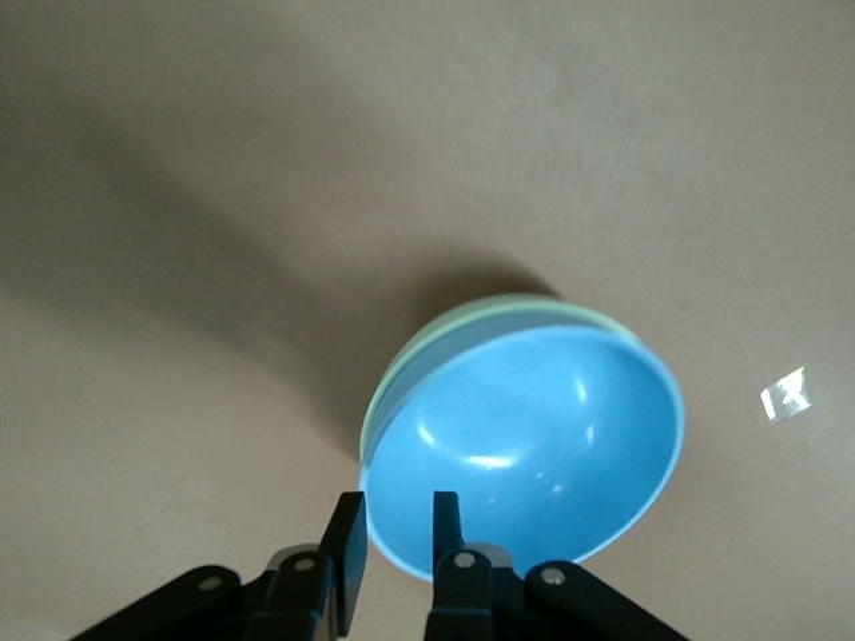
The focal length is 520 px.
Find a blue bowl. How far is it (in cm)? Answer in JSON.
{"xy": [517, 407], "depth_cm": 25.6}
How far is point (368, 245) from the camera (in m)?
0.235
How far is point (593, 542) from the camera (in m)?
0.231
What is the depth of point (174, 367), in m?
0.252
